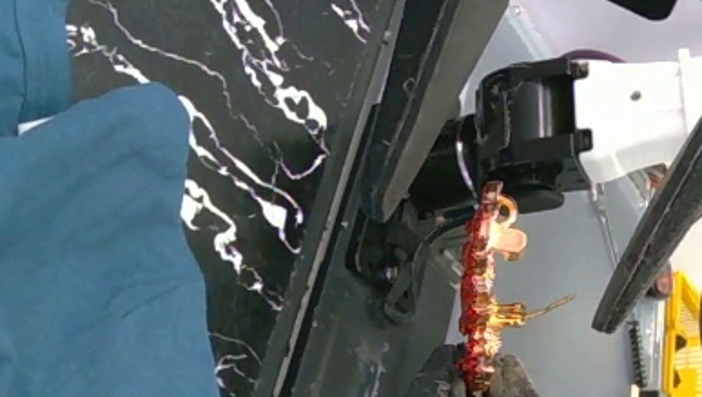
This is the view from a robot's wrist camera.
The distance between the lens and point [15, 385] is 33.2 cm.
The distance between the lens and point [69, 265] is 36.1 cm.
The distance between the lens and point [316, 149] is 51.2 cm.
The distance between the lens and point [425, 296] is 56.7 cm.
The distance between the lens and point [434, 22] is 14.4 cm.
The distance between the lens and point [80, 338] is 35.9 cm.
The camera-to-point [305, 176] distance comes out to 49.9 cm.
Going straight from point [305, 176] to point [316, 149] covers 2.3 cm.
